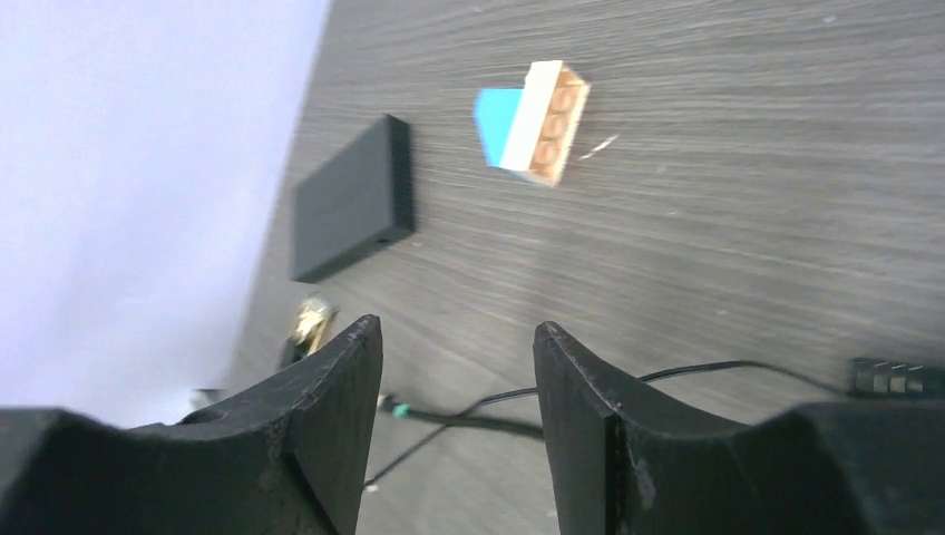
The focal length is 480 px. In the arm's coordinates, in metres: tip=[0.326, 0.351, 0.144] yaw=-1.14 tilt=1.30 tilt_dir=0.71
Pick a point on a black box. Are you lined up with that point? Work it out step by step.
Black box: pixel (356, 195)
Going straight down, the gripper lands at: (643, 366)
Error right in the picture ≈ -0.216 m
Error up in the picture ≈ 0.159 m
Picture right, in the arm's axes = (cos(yaw), sin(yaw)) = (cos(-1.14), sin(-1.14)) = (0.418, -0.909)
Picture up, in the arm's axes = (-sin(yaw), cos(yaw)) = (0.909, 0.418)
Move = error right × picture right + error up × picture up = -0.216 × (0.418, -0.909) + 0.159 × (0.909, 0.418) = (0.054, 0.263) m
Goal = tip + move = (0.326, 0.351) + (0.054, 0.263) = (0.380, 0.614) m
Distance to move = √(0.054² + 0.263²) = 0.268 m
Lined up (within 0.02 m)? 0.268 ≥ 0.02, so no
